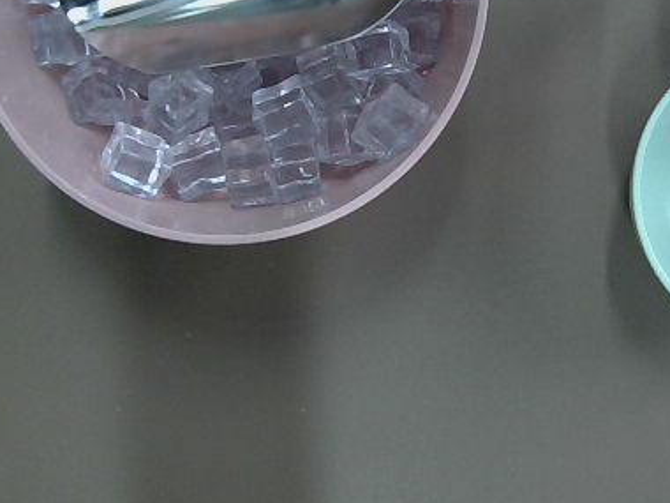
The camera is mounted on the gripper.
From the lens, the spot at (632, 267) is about 39.7 centimetres away.
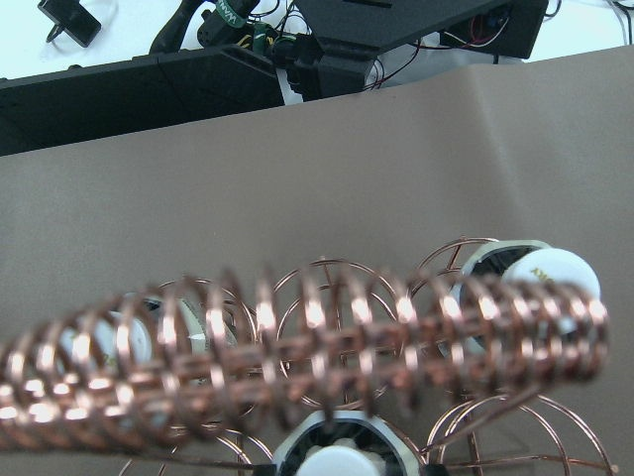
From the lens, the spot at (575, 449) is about 33.1 centimetres away.
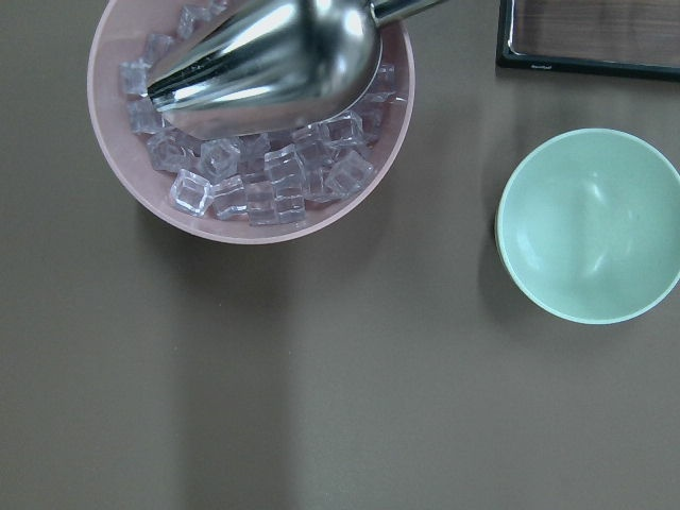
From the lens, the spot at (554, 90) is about 40.1 centimetres away.
